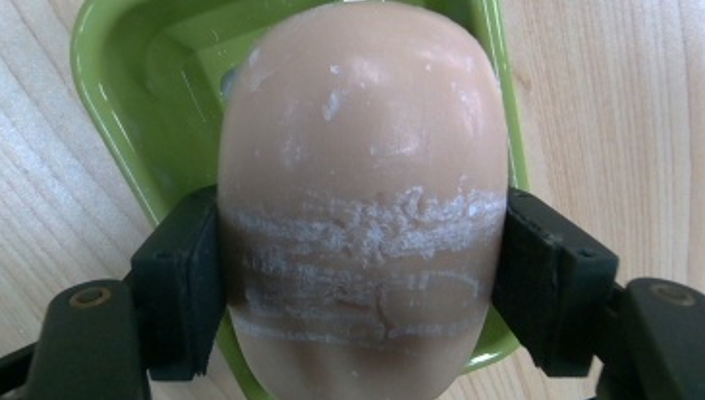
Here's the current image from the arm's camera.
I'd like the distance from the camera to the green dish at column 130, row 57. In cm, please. roughly 9.7 cm
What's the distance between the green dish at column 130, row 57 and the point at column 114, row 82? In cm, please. roughly 1.1 cm
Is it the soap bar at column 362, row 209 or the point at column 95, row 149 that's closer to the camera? the soap bar at column 362, row 209
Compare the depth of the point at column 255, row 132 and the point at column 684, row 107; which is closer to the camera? the point at column 255, row 132
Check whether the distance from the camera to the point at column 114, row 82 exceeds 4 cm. yes
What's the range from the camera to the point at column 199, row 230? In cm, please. roughly 7.5 cm
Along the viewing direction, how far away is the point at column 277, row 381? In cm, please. roughly 8.8 cm
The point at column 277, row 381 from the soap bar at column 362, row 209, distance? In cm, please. roughly 4.4 cm
